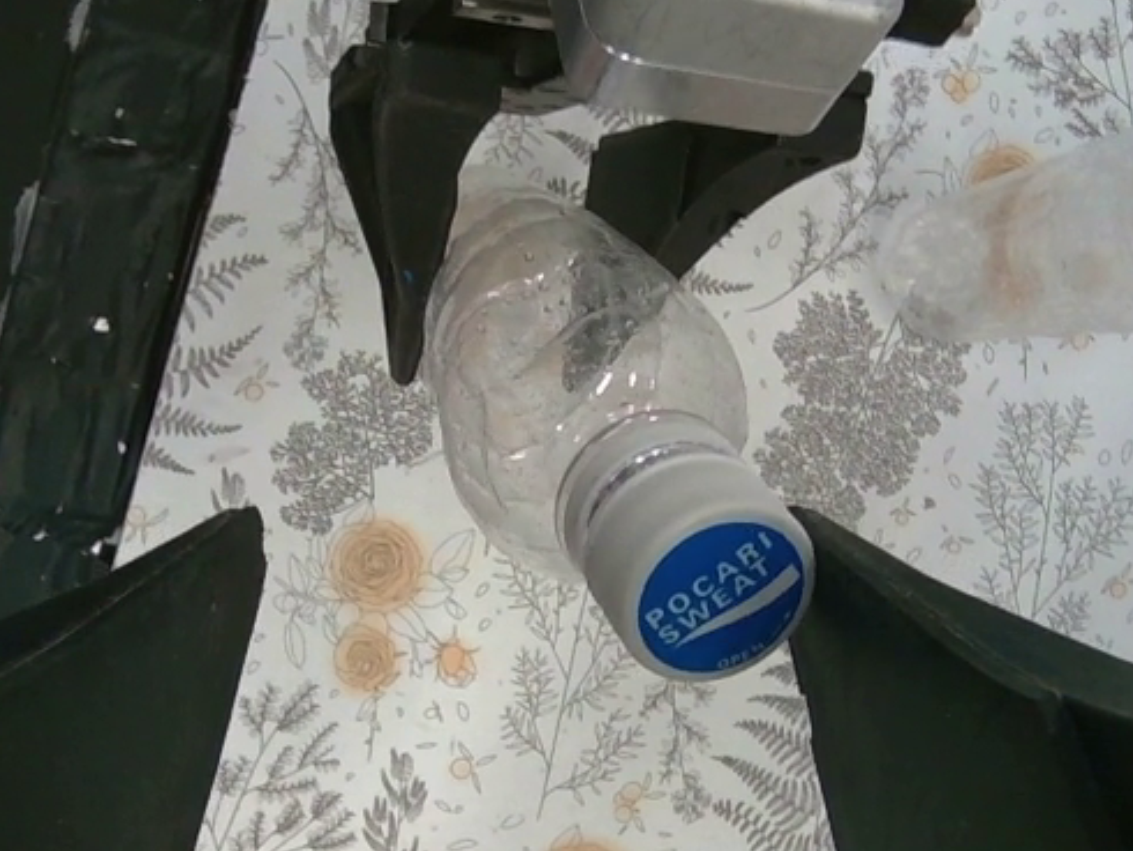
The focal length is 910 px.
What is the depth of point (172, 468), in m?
0.386
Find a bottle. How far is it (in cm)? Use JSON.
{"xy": [588, 389], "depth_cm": 15.4}
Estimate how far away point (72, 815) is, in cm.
8.7
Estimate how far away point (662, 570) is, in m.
0.119
